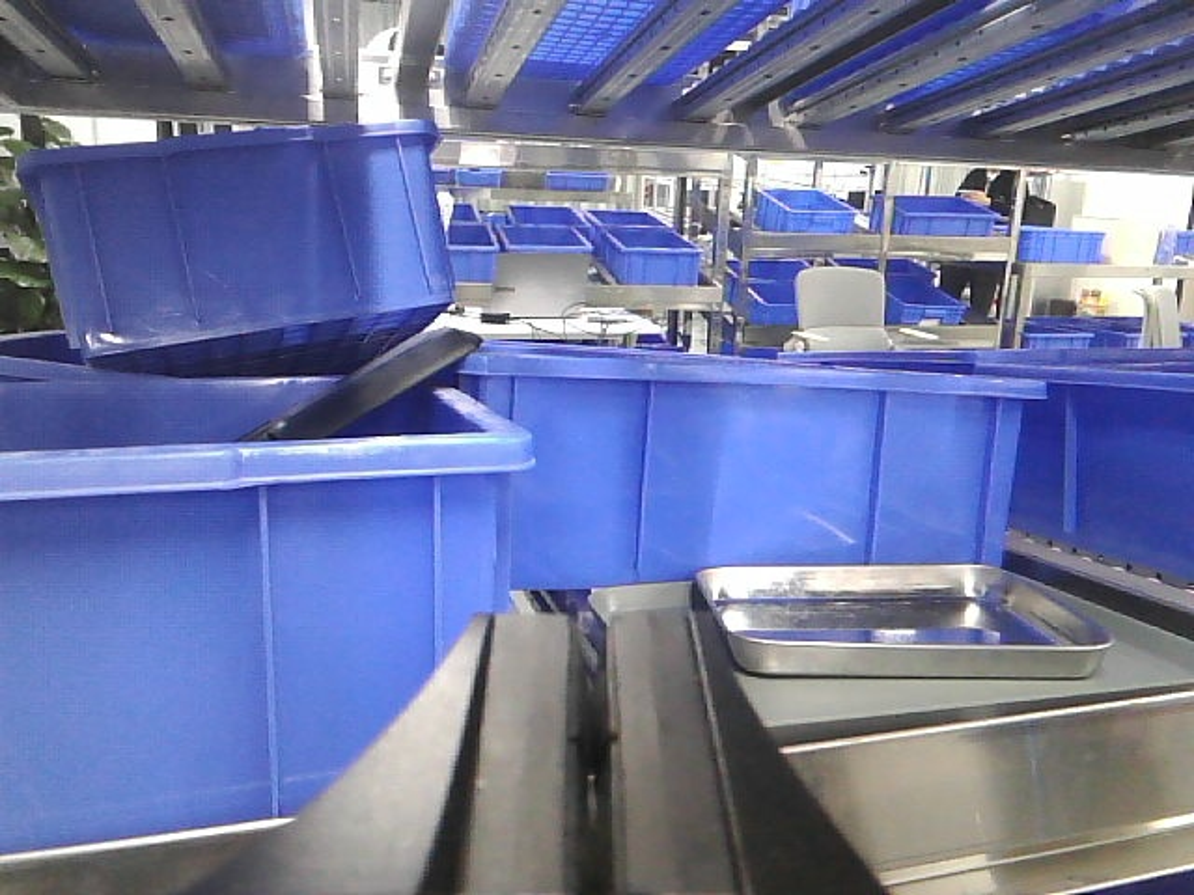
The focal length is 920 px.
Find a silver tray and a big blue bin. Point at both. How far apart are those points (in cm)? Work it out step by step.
Silver tray: at (793, 619), depth ≈ 62.4 cm
Big blue bin: at (681, 465), depth ≈ 67.9 cm
Difference across the image ≈ 12.3 cm
Depth difference = 67.9 - 62.4 = 5.5 cm
Distance = sqrt(difference across the image^2 + depth difference^2) = sqrt(12.3^2 + 5.5^2) = 13.5 cm
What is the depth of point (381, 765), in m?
0.085
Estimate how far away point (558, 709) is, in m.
0.094
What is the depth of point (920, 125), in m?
1.221
